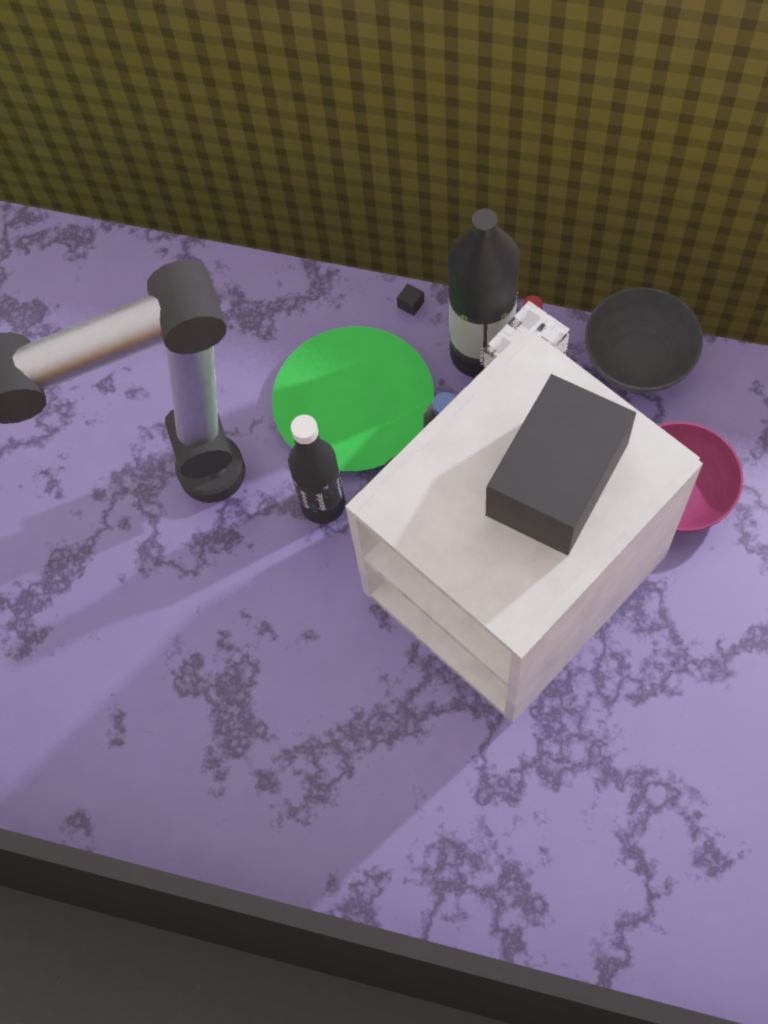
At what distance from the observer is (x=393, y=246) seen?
7.707 feet

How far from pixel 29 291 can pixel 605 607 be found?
0.95 metres

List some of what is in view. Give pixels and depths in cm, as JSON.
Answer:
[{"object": "bottle", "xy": [315, 473], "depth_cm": 161.6}, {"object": "bowl", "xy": [643, 340], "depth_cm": 182.8}]

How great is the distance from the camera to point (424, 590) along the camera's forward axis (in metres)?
1.55

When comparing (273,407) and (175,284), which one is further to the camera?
(273,407)

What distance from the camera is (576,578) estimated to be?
1404 millimetres

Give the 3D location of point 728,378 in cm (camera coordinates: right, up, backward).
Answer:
(46.9, 18.2, -180.3)

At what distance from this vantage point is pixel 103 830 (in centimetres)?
161.4

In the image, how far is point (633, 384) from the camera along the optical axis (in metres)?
1.80

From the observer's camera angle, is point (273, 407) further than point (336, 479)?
Yes

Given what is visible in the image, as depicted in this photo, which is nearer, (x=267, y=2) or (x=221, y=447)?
(x=221, y=447)

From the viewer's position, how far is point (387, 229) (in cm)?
230.5

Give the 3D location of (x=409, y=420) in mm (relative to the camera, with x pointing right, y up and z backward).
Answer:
(35, 124, -1793)

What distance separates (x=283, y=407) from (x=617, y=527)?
0.57 meters

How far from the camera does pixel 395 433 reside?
1788 millimetres

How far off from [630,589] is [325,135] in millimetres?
918

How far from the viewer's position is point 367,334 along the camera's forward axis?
1.84 m

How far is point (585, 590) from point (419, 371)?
52.5 centimetres
